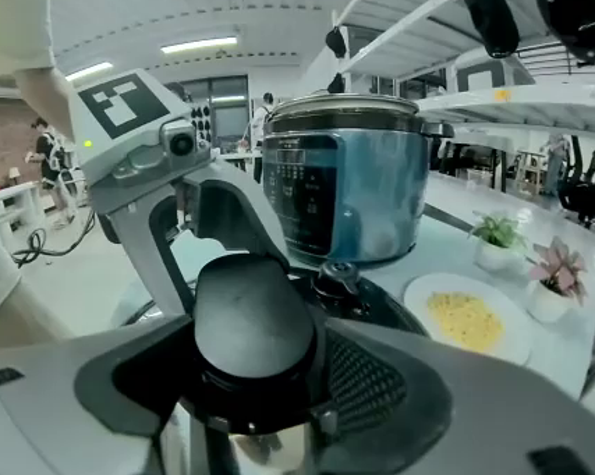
(1) Depth-wise, which is further back, point (188, 48) or point (427, 60)?
Solution: Point (188, 48).
(2) Camera-wise, point (213, 117) or point (390, 217), which is closer?
Solution: Point (390, 217).
(3) Range to point (418, 204)?
Solution: 0.264 m.
